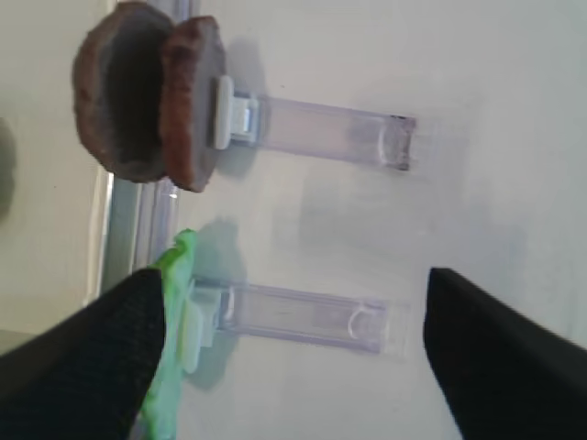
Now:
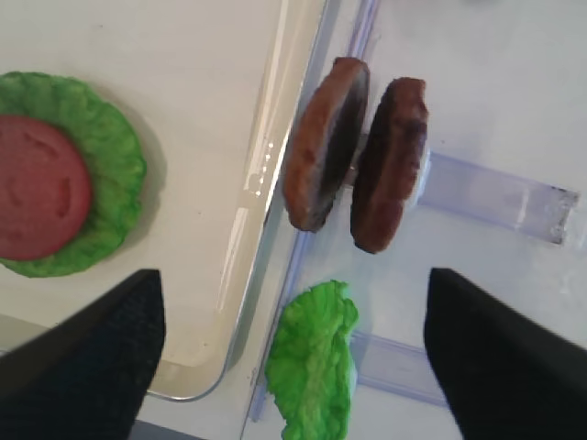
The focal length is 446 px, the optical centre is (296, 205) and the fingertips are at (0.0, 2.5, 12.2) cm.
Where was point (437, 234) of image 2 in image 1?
[287, 176]
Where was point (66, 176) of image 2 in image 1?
out of view
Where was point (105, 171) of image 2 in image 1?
out of view
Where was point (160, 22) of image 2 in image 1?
out of view
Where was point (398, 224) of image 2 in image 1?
[190, 152]
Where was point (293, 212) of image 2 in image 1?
[93, 156]
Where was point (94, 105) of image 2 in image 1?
out of view
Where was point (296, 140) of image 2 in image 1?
[74, 82]
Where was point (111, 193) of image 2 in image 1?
out of view
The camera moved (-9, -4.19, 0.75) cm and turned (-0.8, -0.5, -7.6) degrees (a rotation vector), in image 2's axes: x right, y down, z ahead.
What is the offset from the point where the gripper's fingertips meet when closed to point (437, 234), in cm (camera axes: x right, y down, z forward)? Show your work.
In image 1: (287, 176)
Lens distortion: small
Without the rotation = (287, 176) rotated by (0.8, 0.5, 7.6) degrees = (295, 169)
Disparity in x = 295 - 437 = -142 px
Pixels from centre = 295 - 296 = -1 px
Depth = (focal length × move right - pixels from centre × move ahead) / disparity = (446 × (-9) - (-1) × 0.75) / (-142) = (-4014 - (-0.75)) / (-142) = -4013.25 / (-142) = 28.3 cm
Right of the camera = (x - centre x) × depth / focal length = (437 - 296) × 28.3 / 446 = 8.9 cm
Down from the camera = (y - centre y) × depth / focal length = (234 - 205) × 28.3 / 446 = 1.8 cm
From the fingertips = (right, down, depth) - fingertips = (8.9, 1.8, 28.3) - (0.0, 2.5, 12.2) = (8.9, -0.7, 16.1) cm
Between the fingers? no
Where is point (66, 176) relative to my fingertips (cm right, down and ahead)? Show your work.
In image 1: out of view, so can't triangulate
Estimated depth ≈ 25.8 cm
Right of the camera ≈ -13.1 cm
Down from the camera ≈ -1.7 cm
From the fingertips = (right, down, depth) - fingertips = (-13.1, -1.7, 25.8) - (0.0, 2.5, 12.2) = (-13.1, -4.2, 13.6) cm
Between the fingers? no
